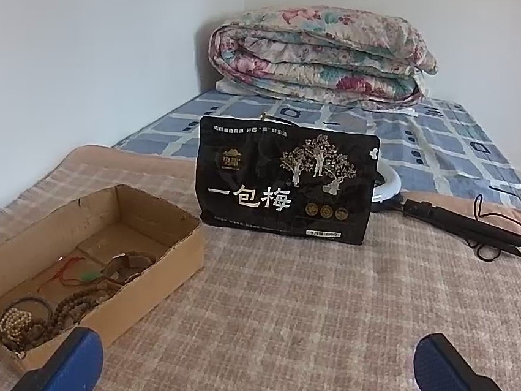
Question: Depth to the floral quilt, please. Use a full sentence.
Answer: The camera's distance to the floral quilt comes out to 43.6 inches.

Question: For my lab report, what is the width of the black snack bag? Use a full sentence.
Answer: The black snack bag is approximately 5.8 inches in width.

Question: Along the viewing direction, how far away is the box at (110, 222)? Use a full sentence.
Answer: The camera's distance to the box at (110, 222) comes out to 19.8 inches.

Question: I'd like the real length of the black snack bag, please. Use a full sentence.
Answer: Along its longest axis, the black snack bag measures 9.2 inches.

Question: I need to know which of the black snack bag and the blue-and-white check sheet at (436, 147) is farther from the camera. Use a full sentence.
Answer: Between the blue-and-white check sheet and the black snack bag, the one that lies farther from the camera is the blue-and-white check sheet.

